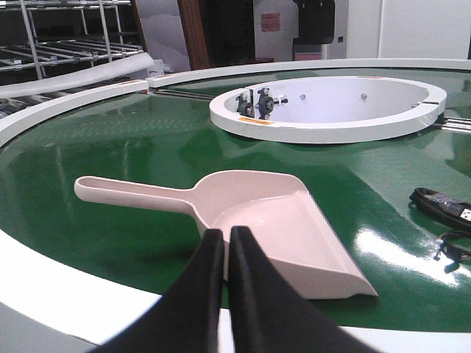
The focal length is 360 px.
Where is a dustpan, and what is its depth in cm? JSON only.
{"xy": [257, 221], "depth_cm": 45.3}
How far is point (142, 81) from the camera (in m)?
1.460
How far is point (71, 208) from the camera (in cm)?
53.6
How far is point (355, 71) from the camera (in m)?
1.572
